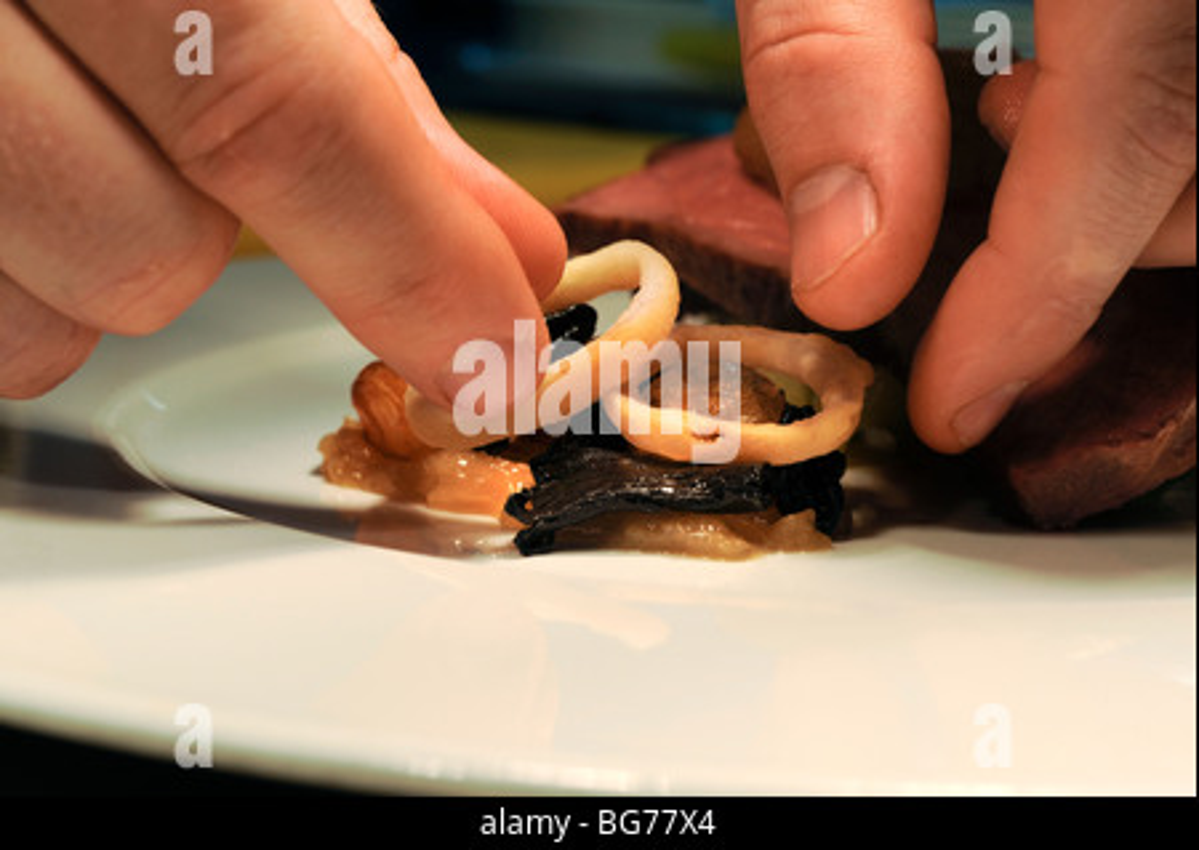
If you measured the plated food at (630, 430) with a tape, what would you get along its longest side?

That's around 3.0 inches.

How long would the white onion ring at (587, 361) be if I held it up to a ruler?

About 1.7 inches.

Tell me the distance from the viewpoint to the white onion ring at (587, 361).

Looks like 11.6 inches.

